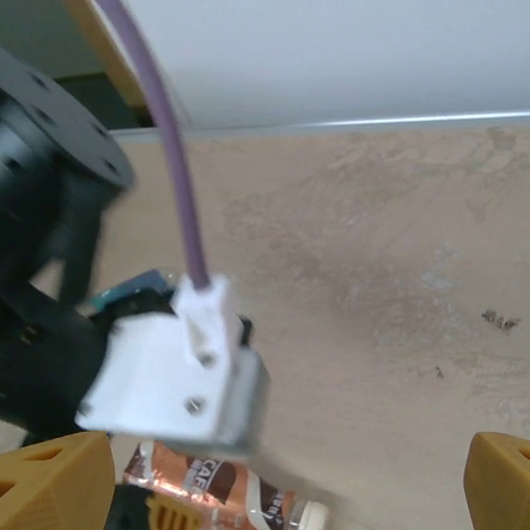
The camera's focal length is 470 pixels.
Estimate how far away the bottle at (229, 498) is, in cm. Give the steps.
Physical span ≈ 16.4 cm
Edges: (126, 471), (327, 524)
Apparent span = √((327 − 126)² + (524 − 471)²) = 208 px
Distance from the camera = focal length × physical span / apparent span = 470 × 16.4 / 208 = 37.1 cm
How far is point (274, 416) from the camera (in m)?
0.43
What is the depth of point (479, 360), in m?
0.41
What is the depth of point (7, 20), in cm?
258.9
